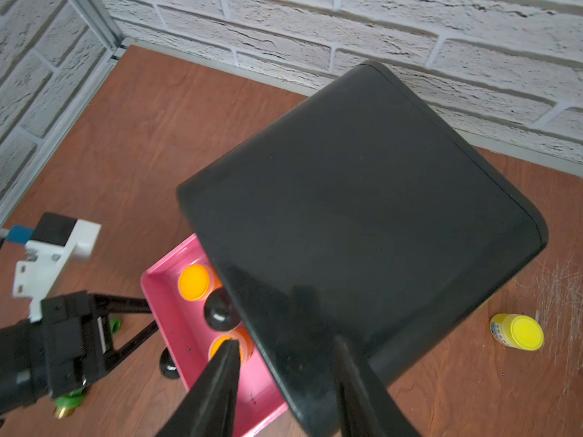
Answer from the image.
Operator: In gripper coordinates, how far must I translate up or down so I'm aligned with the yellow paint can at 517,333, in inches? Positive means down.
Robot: 5.5
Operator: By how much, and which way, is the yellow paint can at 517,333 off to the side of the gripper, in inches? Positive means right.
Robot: 9.8
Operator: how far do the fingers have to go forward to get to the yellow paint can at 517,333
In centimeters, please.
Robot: 12.7
